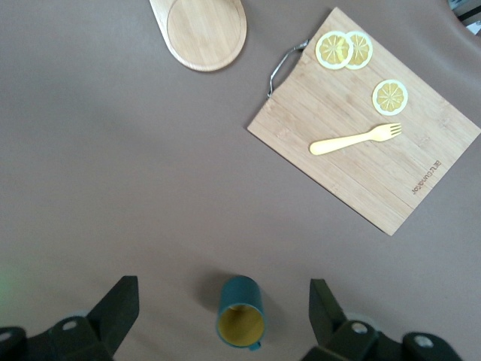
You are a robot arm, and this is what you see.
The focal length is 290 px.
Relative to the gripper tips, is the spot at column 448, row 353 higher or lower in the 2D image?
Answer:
lower
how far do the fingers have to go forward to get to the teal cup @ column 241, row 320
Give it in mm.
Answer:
344 mm
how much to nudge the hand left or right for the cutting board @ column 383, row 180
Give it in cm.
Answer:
right by 25.9 cm
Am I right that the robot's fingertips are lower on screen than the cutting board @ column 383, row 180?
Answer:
yes
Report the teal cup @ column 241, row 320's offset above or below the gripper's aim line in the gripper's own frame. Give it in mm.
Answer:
down by 216 mm
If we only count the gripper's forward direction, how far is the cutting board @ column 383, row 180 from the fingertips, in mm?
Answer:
354 mm
